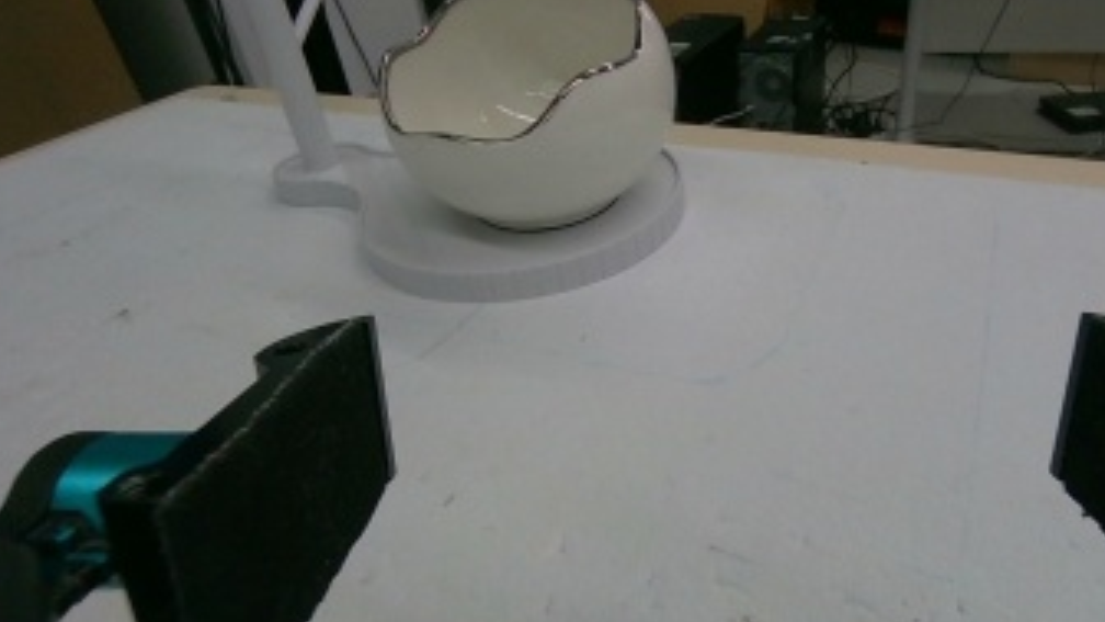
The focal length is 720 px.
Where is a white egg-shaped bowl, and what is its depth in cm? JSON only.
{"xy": [524, 90], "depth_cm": 37.5}
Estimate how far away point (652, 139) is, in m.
0.321
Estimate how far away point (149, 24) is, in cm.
192.7
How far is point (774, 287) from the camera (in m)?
0.304
